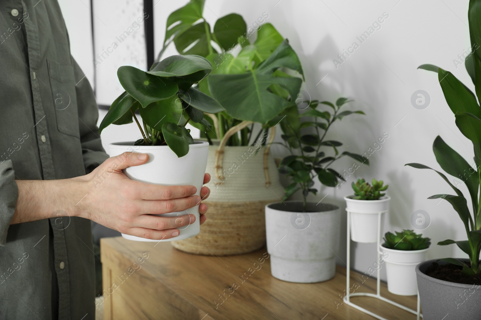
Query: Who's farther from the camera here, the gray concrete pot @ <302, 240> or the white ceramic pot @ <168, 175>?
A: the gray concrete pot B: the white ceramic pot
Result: A: the gray concrete pot
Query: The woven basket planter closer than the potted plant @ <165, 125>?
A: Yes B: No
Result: B: No
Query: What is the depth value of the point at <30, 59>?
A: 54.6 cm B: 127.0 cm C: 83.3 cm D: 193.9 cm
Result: C: 83.3 cm
